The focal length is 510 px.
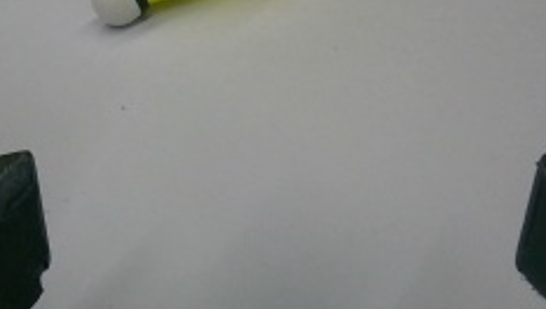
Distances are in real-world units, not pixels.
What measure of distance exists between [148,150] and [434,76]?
0.410 feet

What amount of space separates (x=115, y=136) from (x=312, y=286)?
0.107 m

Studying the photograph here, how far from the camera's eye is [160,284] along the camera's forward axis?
0.499ft

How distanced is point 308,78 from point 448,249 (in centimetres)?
10.4

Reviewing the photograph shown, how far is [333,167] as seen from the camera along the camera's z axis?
187 millimetres

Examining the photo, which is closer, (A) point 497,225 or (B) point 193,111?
(A) point 497,225

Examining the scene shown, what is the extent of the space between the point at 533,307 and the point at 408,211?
0.046 meters

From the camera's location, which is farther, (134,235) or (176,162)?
(176,162)

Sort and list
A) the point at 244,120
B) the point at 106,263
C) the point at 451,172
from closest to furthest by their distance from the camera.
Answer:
the point at 106,263 → the point at 451,172 → the point at 244,120

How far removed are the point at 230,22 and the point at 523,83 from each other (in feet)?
0.471

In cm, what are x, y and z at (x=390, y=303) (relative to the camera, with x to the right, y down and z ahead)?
(3.3, 4.2, 14.3)

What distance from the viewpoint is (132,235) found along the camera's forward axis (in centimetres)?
16.8

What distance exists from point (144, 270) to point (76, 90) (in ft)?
0.379

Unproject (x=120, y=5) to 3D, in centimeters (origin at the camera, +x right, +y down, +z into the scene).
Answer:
(-7.9, -7.7, 26.6)

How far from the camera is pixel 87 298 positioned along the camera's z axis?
0.150m

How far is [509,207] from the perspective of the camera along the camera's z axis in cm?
16.7

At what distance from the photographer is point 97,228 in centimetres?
17.1

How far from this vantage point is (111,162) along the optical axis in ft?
0.642

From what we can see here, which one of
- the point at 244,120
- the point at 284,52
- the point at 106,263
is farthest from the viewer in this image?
the point at 284,52

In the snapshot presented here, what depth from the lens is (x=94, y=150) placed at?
0.663 ft

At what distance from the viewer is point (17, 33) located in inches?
11.11

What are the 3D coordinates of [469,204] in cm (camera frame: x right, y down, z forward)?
(6.4, 1.7, 16.9)

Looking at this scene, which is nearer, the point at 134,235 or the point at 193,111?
the point at 134,235
